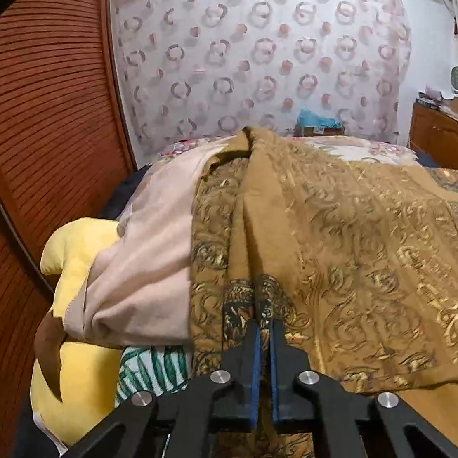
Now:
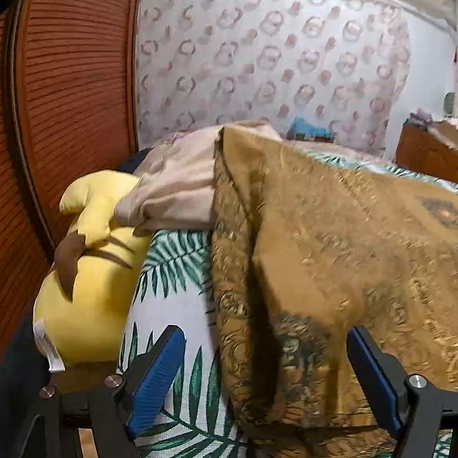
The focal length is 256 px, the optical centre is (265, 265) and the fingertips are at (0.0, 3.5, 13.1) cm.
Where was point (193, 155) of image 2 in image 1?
[163, 212]
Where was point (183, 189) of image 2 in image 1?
[147, 282]
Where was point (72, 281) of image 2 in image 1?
[56, 378]
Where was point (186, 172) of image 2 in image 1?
[149, 251]
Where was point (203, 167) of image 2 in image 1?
[175, 235]
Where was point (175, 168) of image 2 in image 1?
[135, 243]
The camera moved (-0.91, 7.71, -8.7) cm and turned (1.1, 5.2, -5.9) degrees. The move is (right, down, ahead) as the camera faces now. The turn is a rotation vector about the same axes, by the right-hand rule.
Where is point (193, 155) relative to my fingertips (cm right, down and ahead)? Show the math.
Match in image 1: (163, 212)
Lens distortion: large, but it has little effect on this depth
Without the rotation = (163, 212) rotated by (-1.1, -5.2, 5.9) degrees = (142, 203)
Shift in x = 142 − 193 = -51 px
Pixels from centre = 142 − 265 = -123 px
Depth = (focal length × move right − pixels from centre × move ahead) ÷ shift = (256 × (-0.91) − (-123) × (-8.7)) ÷ (-51) = (-232.96 − 1070.1) ÷ (-51) = -1303.06 ÷ (-51) = 25.6 cm
Right of the camera ≈ -7.9 cm
Down from the camera ≈ -12.1 cm
Offset = (right, down, depth) − fingertips = (-7.9, -12.1, 25.6) − (0.0, 3.5, 13.1) = (-7.9, -15.6, 12.5) cm
Between the fingers? no
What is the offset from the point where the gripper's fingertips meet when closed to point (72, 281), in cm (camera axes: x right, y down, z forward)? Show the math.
Match in image 1: (56, 378)
Lens distortion: too large to triangulate
Depth by eye ≈ 24.2 cm
Right of the camera ≈ -23.2 cm
Down from the camera ≈ 1.9 cm
Offset = (right, down, depth) − fingertips = (-23.2, 1.9, 24.2) − (0.0, 3.5, 13.1) = (-23.2, -1.6, 11.1) cm
Between the fingers? no
